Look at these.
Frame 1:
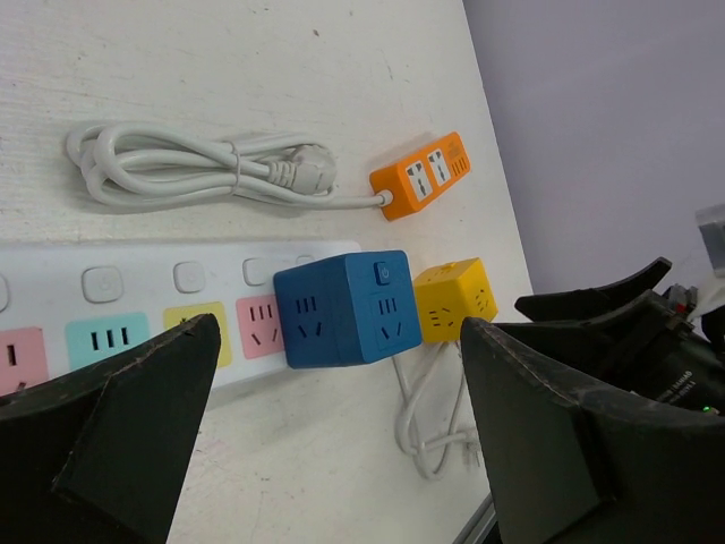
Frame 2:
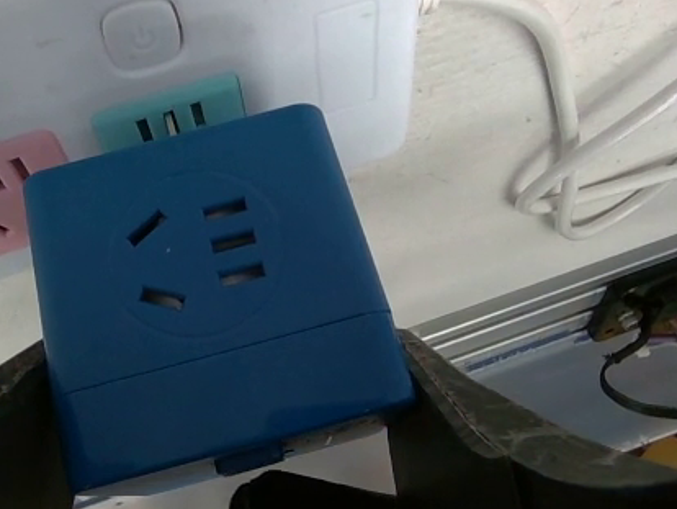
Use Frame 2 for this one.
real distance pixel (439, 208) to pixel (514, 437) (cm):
19.2
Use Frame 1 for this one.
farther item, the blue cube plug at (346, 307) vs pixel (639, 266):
pixel (639, 266)
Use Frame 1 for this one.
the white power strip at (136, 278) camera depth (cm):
20.5
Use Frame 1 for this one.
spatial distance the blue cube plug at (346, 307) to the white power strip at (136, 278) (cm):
10.1
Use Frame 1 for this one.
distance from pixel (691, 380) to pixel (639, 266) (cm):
42.6
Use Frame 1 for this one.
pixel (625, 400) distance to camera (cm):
7.9
